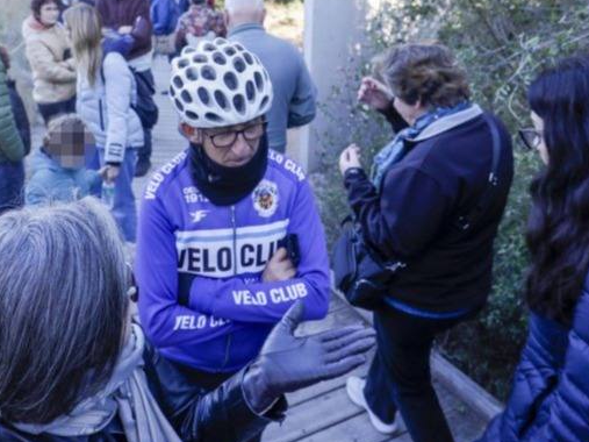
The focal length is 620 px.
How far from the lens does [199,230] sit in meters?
2.10

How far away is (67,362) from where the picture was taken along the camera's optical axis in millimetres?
1275

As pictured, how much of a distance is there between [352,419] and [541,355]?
1.96m

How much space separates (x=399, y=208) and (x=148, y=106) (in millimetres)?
4381

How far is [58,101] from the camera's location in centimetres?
581

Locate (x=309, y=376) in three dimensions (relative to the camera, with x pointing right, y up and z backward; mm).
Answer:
(42, -418, -1671)

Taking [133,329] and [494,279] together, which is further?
[494,279]

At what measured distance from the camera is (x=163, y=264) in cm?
207

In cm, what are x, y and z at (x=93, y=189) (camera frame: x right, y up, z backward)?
(-136, 22, -426)

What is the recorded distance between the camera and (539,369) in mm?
1678

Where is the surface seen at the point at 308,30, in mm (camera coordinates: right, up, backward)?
(155, 2072, -6672)

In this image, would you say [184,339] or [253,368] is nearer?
[253,368]

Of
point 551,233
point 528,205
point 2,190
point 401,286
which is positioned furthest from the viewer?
point 2,190

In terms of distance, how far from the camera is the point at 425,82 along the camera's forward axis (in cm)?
238

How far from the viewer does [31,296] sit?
1.25 metres

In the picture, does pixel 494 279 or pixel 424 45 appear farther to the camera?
pixel 494 279

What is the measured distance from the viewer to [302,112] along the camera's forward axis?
434 centimetres

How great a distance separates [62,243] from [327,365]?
776 millimetres

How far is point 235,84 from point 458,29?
128 inches

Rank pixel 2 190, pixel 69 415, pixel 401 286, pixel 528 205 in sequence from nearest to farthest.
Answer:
pixel 69 415 < pixel 401 286 < pixel 528 205 < pixel 2 190

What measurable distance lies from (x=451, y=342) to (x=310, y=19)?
3907 mm

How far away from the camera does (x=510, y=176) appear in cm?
235

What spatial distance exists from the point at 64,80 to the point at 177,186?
4.20 metres
